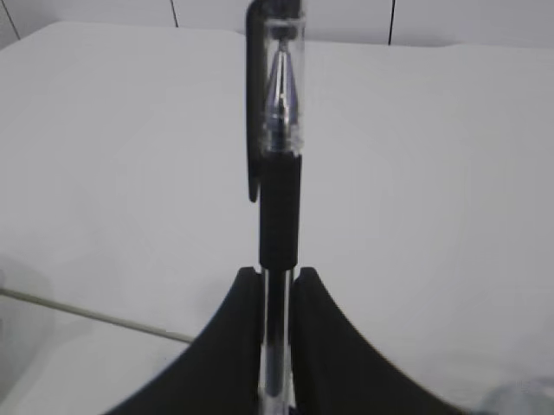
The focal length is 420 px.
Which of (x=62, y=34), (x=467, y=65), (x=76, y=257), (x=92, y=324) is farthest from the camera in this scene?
(x=62, y=34)

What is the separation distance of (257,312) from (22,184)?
470 mm

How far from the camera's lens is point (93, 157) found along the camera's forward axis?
500mm

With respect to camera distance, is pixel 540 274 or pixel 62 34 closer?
pixel 540 274

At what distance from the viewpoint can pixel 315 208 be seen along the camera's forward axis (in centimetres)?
40.7

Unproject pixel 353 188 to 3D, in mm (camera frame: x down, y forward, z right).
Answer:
(-2, 425, 75)

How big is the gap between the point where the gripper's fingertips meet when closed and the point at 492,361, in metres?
0.23

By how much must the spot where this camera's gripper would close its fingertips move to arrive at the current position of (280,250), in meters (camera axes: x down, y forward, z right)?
(-0.011, -0.019, 0.002)

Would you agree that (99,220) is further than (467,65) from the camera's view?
No

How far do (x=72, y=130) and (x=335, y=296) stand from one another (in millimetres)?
411

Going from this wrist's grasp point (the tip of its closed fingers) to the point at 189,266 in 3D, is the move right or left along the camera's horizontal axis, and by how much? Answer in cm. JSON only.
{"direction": "left", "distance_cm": 7.5}

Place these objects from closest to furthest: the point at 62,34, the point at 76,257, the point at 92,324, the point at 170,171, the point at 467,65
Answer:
the point at 92,324
the point at 76,257
the point at 170,171
the point at 467,65
the point at 62,34

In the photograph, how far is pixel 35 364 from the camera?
1.013 ft

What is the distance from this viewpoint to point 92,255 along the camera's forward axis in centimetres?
38.4

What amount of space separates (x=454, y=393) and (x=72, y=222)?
360mm

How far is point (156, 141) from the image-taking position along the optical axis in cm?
51.7

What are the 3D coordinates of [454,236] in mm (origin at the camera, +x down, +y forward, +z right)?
(39, 369, 152)

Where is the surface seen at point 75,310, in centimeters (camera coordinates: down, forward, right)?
(9.5, 34.1, -16.1)

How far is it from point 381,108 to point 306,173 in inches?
6.10

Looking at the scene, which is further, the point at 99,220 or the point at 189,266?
the point at 99,220

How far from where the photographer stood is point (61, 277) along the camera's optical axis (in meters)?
0.37

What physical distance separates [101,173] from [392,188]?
1.036 ft

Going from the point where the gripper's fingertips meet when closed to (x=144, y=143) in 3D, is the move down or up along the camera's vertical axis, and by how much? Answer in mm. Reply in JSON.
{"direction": "up", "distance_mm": 84}

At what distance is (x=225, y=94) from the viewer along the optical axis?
0.59 m

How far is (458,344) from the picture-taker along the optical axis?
29.6 centimetres

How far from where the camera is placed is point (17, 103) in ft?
2.03
